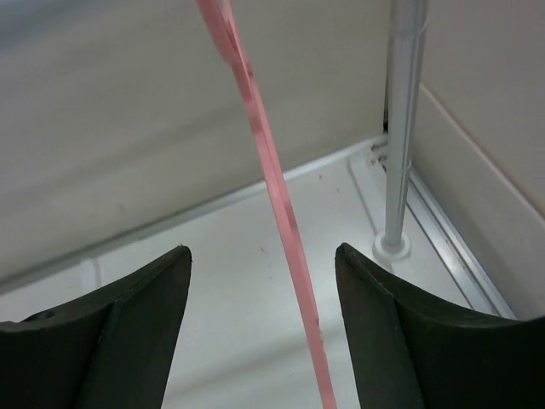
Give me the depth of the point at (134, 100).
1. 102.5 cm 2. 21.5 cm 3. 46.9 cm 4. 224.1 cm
3.
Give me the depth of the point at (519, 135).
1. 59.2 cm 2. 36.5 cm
2.
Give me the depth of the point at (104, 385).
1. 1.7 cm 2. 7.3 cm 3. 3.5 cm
2.
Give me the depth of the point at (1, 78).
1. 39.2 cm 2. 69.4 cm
1.
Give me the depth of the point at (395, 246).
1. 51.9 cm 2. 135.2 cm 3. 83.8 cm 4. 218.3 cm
1.
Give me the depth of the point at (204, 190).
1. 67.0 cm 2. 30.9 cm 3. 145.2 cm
1.
